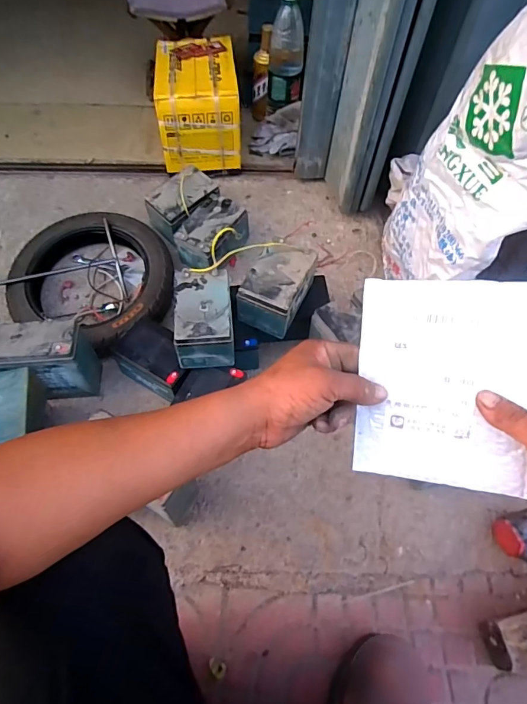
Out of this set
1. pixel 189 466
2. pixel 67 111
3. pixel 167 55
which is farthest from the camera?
pixel 67 111

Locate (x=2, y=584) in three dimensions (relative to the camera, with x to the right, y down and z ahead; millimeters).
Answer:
(-175, 156, 282)

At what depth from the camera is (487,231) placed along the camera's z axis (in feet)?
2.050

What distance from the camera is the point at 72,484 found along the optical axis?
28.9cm

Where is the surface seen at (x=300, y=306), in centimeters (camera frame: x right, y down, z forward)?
(7.3, -9.0, 86.4)

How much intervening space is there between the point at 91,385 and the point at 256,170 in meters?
0.718

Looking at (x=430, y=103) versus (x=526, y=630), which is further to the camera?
(x=430, y=103)

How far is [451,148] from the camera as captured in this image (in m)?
0.625

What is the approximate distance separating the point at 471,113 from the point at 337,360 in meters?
0.395

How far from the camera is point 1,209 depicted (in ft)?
3.600

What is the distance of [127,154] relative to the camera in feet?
3.951

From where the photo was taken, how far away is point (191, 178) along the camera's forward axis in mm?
1008

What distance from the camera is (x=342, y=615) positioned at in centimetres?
72.2

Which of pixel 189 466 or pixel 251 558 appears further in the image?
pixel 251 558

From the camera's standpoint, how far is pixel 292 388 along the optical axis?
35.9 centimetres

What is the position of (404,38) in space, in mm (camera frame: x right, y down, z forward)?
(245, -548, 776)

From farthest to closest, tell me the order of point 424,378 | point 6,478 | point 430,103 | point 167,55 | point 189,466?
1. point 167,55
2. point 430,103
3. point 424,378
4. point 189,466
5. point 6,478

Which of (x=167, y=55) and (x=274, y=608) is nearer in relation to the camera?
(x=274, y=608)

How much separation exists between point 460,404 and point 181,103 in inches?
36.70

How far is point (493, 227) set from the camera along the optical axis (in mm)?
618

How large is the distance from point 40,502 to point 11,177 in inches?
45.87

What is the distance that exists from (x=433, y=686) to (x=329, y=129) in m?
1.098

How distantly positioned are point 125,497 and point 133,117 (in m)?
1.284
